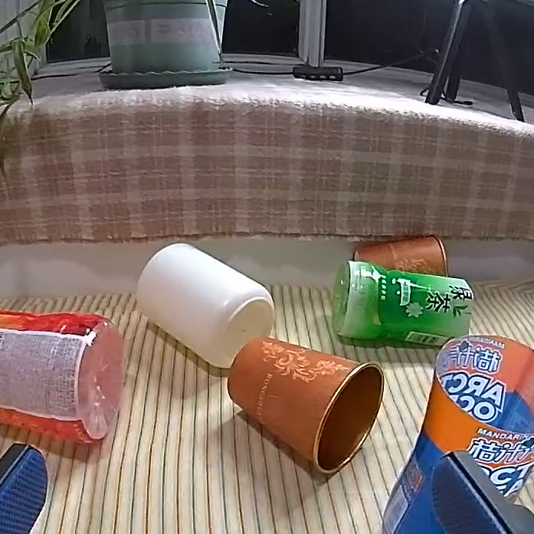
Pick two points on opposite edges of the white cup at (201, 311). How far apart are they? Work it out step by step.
True size ~ 7.0 cm
Endpoints: (182, 345), (228, 266)
Apparent size = sqrt((228 - 182)**2 + (345 - 266)**2) = 91 px
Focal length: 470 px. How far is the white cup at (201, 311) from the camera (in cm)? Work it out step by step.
Depth = focal length * true size / apparent size = 470 * 7.0 / 91 = 36.2 cm
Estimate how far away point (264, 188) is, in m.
0.41
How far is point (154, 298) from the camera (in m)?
0.37
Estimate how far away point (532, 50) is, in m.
1.03
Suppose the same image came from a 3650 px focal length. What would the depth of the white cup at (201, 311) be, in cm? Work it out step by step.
Depth = focal length * true size / apparent size = 3650 * 7.0 / 91 = 280.8 cm
